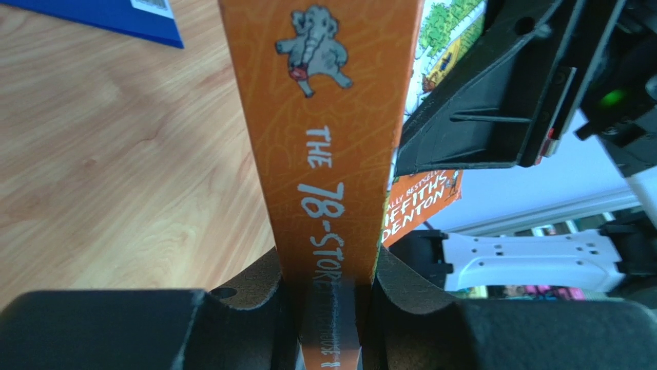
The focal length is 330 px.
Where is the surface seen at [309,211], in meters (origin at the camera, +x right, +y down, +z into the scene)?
(-0.005, 0.005, 0.071)

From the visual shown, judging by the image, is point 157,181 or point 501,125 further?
point 157,181

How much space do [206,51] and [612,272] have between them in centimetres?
52.8

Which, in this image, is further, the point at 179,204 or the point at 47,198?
the point at 179,204

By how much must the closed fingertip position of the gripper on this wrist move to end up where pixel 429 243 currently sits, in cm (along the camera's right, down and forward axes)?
(12.6, 5.3, 28.2)

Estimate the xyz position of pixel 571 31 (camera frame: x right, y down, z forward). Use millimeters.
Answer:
(98, -64, 135)

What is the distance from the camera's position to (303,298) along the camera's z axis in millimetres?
95

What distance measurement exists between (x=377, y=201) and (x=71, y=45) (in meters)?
0.30

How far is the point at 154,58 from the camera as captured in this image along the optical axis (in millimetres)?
313

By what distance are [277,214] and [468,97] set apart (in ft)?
0.36

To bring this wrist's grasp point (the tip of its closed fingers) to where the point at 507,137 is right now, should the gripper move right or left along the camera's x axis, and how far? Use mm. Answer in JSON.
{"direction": "right", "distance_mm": 86}

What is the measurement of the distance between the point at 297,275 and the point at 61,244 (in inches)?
8.01

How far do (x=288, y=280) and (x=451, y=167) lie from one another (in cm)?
9.8

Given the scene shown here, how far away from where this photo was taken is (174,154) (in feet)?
0.99

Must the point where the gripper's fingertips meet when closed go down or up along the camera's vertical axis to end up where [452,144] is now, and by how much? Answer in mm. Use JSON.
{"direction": "up", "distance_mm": 39}

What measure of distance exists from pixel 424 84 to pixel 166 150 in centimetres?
24.5

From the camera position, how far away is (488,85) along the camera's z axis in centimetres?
14.6

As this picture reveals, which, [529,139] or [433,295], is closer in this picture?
[433,295]

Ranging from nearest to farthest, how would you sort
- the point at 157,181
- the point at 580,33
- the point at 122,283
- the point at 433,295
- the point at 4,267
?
the point at 433,295
the point at 580,33
the point at 4,267
the point at 122,283
the point at 157,181

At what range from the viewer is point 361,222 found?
0.07 m

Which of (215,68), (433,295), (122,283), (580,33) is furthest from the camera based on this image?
(215,68)

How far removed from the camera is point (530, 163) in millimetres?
163

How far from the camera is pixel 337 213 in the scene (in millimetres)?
71

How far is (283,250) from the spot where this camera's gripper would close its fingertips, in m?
0.07

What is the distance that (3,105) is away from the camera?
204 millimetres

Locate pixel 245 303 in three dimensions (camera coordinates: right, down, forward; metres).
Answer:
(-0.018, 0.023, 0.066)

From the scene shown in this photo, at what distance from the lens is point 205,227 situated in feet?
1.01
